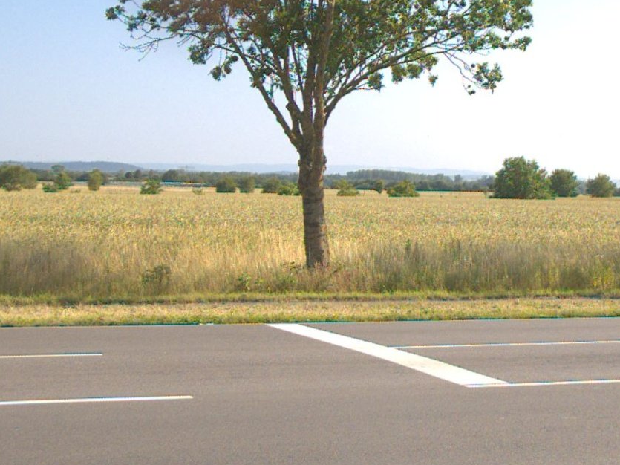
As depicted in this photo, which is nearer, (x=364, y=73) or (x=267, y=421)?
(x=267, y=421)

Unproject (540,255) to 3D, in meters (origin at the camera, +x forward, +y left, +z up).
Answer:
(29.77, -5.77, -0.57)

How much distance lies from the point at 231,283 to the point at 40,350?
13451mm

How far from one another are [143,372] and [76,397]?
1532mm

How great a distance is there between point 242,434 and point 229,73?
2419 centimetres

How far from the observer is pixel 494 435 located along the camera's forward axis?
8385 millimetres

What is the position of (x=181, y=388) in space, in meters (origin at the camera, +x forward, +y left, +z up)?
(10.52, 1.10, -1.28)

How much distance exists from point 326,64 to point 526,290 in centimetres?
691

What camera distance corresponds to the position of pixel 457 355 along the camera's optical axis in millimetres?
13102

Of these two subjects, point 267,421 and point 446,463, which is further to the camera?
point 267,421

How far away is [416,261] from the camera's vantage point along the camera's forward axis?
2826cm

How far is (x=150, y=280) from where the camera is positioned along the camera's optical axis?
27.1 meters

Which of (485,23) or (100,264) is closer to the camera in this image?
(485,23)

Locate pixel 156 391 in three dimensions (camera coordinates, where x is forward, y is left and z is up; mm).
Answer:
(10323, 1294, -1281)

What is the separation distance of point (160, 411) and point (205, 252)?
22091 mm

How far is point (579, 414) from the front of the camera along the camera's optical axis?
30.3 feet

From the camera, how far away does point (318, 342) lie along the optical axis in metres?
14.9

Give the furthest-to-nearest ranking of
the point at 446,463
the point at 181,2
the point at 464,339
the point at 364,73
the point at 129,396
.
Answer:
the point at 181,2, the point at 364,73, the point at 464,339, the point at 129,396, the point at 446,463

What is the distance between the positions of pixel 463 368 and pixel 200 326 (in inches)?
246

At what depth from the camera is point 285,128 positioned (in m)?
28.0

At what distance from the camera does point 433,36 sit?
26.6 metres

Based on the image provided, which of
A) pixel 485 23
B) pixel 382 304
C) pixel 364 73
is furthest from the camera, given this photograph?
pixel 364 73

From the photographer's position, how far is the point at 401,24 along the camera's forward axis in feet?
92.0
